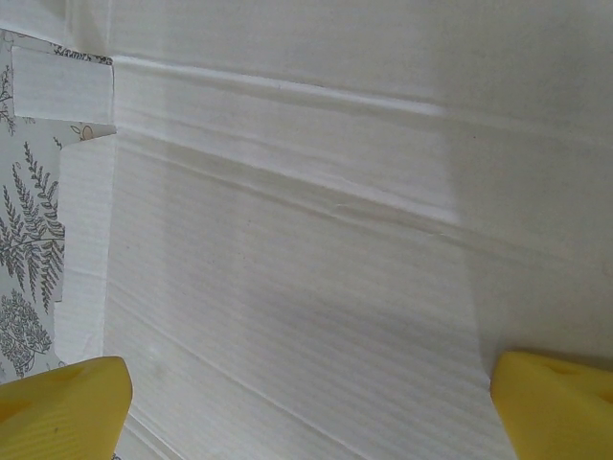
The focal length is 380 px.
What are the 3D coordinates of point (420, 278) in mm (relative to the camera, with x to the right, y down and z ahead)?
(30, 13, 100)

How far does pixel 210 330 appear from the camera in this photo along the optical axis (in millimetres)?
142

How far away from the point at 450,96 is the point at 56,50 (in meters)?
0.172

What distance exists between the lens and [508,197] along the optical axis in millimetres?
87

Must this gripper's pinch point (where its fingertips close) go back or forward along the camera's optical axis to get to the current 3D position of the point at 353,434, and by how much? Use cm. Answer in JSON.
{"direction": "forward", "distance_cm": 2.4}

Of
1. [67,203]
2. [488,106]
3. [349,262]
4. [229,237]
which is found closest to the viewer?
[488,106]

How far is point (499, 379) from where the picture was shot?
0.092m

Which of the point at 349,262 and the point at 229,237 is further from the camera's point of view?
the point at 229,237

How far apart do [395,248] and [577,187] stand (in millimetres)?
44

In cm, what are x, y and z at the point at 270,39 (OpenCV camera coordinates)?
(-1.2, -5.8, 11.3)

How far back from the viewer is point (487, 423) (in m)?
0.096

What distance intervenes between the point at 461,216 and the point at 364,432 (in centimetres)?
7.3

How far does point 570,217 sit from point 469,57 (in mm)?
43

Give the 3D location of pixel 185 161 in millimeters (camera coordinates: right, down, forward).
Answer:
(-46, -25, 137)

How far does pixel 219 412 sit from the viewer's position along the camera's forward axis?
146 millimetres

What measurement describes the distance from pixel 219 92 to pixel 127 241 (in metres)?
0.079

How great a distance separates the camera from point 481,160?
8.9cm

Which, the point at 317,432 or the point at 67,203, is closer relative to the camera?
the point at 317,432

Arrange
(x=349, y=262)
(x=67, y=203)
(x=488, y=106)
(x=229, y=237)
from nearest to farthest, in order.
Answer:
(x=488, y=106) < (x=349, y=262) < (x=229, y=237) < (x=67, y=203)

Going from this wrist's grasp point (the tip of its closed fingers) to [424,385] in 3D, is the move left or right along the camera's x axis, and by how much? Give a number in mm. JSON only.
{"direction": "right", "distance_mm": 31}

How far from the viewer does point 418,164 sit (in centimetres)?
9.6

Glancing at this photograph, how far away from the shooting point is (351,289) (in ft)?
0.363

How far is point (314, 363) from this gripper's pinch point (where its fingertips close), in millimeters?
29

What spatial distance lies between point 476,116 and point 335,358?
79mm

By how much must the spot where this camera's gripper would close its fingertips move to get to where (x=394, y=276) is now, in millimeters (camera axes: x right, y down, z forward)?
(22, -23, 10)

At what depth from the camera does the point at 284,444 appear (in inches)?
5.19

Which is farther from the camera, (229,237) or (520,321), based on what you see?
(229,237)
